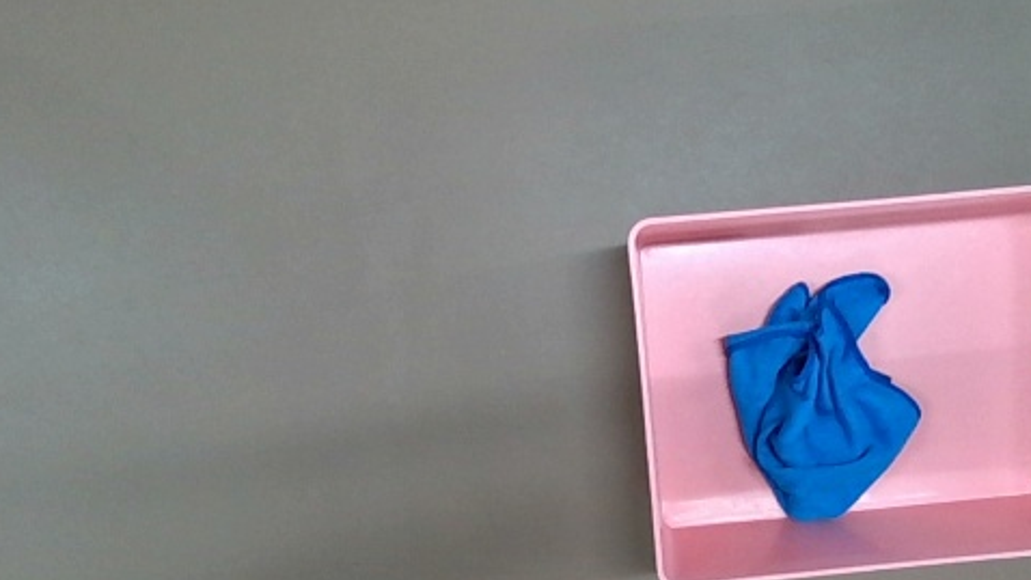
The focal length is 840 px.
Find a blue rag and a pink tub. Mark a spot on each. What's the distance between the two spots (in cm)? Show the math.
Blue rag: pixel (829, 421), depth ≈ 60.3 cm
Pink tub: pixel (1010, 324), depth ≈ 62.1 cm
Gap in the image plane ≈ 15.8 cm
Depth gap = 62.1 − 60.3 = 1.8 cm
Total distance = √(gap in the image plane² + depth gap²) = √(15.8² + 1.8²) = 15.9 cm
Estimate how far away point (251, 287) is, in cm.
60.7
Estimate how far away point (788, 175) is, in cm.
59.9
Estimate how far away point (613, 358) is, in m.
0.620
